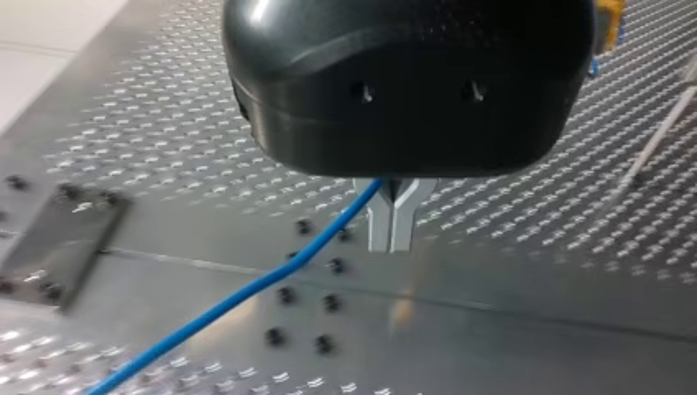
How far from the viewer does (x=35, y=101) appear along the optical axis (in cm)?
43.2

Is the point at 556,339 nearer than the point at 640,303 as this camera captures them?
Yes

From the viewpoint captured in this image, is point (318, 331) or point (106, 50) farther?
point (106, 50)

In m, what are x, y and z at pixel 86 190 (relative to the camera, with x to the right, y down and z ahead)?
(-0.195, -0.017, 0.366)

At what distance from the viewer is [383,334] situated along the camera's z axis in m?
0.318

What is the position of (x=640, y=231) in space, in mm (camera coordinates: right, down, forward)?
(234, 15, 411)

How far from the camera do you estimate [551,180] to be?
0.441 metres

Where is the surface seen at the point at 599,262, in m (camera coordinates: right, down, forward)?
(0.187, 0.038, 0.382)

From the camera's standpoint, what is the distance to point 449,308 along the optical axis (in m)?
0.338

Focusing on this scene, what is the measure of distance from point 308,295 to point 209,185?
0.126 metres

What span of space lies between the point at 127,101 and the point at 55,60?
1.454 metres

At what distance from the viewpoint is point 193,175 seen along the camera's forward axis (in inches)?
15.52

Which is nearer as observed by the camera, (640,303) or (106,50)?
(640,303)

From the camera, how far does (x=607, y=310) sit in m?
0.353

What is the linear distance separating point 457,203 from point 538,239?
0.068 m

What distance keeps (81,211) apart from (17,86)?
1.474 meters

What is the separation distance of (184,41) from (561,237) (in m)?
0.415

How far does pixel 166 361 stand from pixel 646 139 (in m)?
0.481

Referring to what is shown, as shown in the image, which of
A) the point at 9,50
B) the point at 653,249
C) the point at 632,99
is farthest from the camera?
the point at 9,50

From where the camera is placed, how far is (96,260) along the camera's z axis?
1.084ft

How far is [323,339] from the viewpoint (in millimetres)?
308

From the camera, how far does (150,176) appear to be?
388 mm

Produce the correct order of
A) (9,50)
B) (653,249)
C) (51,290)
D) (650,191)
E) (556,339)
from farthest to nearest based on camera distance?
1. (9,50)
2. (650,191)
3. (653,249)
4. (556,339)
5. (51,290)
